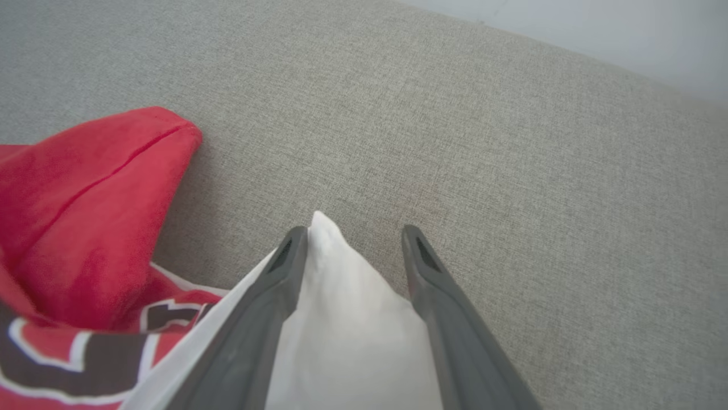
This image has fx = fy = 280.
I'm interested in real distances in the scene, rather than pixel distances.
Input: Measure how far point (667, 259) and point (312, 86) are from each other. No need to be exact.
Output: 225 mm
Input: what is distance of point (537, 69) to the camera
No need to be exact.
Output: 196 mm
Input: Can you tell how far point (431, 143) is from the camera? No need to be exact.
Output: 165 mm
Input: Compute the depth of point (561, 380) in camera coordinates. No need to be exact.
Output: 120 mm
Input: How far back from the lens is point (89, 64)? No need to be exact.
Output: 194 mm
